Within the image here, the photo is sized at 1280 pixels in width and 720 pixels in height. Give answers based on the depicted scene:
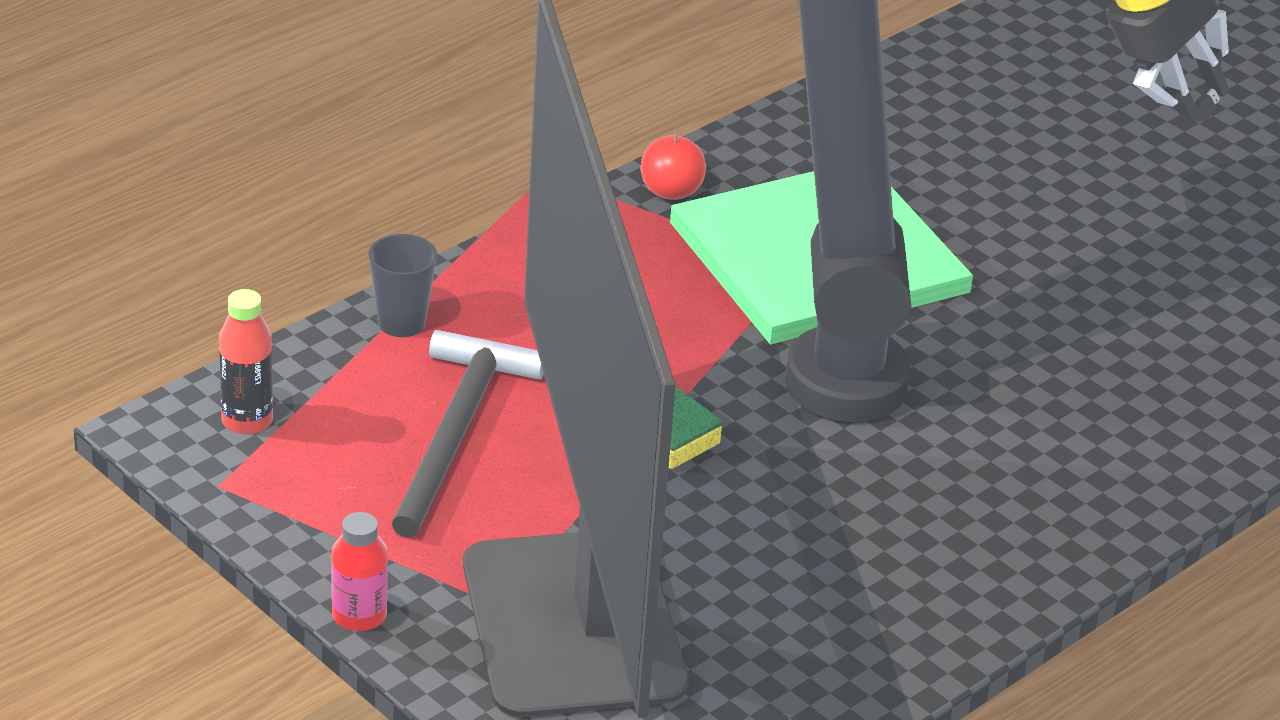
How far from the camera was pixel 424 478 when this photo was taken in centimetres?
289.2

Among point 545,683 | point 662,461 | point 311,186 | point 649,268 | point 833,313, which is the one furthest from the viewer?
point 311,186

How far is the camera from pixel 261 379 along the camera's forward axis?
115.50 inches

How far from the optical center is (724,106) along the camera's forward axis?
15.044 ft

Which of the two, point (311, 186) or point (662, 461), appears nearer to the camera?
point (662, 461)

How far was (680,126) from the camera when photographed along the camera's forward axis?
4538mm

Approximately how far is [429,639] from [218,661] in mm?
919

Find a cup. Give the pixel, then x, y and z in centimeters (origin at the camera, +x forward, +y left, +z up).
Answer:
(402, 282), at (304.3, 22.7, 7.4)

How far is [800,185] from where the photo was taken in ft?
10.815

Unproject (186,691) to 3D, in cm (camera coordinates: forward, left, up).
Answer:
(358.6, 51.1, -37.3)

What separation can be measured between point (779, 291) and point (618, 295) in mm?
734

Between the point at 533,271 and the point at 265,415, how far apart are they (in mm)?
314

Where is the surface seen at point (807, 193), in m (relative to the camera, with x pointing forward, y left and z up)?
(3.286, -0.173, 0.172)

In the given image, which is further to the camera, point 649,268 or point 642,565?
point 649,268

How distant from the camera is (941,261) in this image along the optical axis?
3.206 metres

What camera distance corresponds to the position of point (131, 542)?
3.777m

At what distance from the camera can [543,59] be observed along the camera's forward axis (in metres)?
2.694

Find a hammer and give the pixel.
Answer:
[458, 413]

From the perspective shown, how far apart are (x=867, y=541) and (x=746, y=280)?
37.3 centimetres
